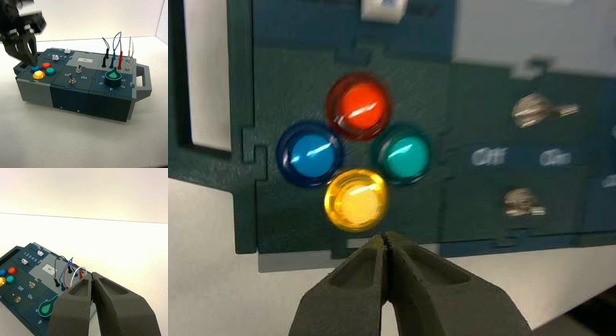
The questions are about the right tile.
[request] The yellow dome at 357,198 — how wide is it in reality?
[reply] 3.3 centimeters
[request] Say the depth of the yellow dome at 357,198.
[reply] 17.0 centimeters
